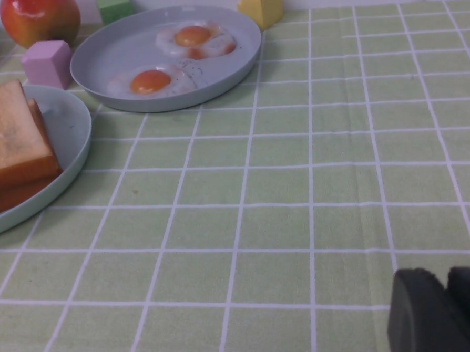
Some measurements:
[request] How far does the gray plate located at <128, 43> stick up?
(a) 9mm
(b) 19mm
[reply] (b) 19mm
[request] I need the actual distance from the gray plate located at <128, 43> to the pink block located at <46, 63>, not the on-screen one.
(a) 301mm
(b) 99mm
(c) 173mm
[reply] (b) 99mm
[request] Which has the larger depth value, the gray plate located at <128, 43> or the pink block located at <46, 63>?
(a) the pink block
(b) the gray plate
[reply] (b) the gray plate
